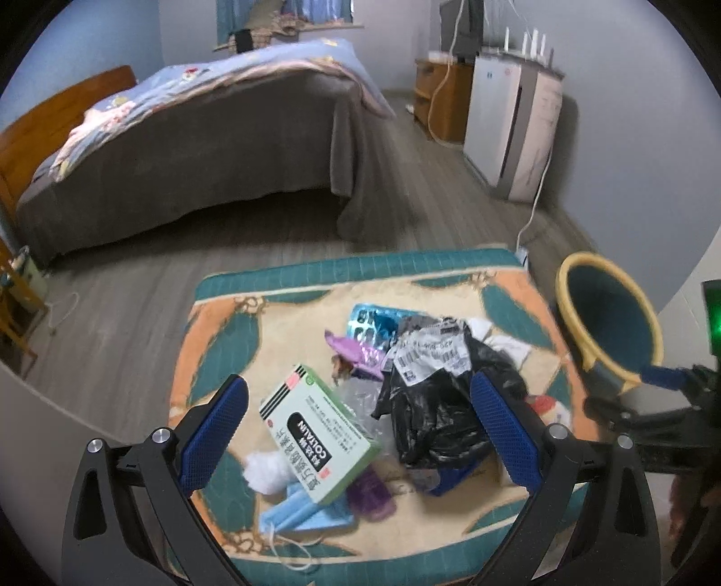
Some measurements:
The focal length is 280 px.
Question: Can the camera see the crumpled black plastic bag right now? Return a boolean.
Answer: True

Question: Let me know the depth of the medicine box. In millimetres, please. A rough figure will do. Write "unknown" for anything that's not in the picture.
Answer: Looking through the camera, the medicine box is about 208 millimeters away.

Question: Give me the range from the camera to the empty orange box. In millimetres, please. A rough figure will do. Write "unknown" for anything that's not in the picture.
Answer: unknown

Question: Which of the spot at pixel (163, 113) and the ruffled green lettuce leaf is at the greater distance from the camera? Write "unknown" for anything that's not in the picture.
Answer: unknown

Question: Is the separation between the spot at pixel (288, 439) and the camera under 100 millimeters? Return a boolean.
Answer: False

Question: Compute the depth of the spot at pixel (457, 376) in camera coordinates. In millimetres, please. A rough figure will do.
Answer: The camera sees the spot at pixel (457, 376) at a depth of 200 millimeters.

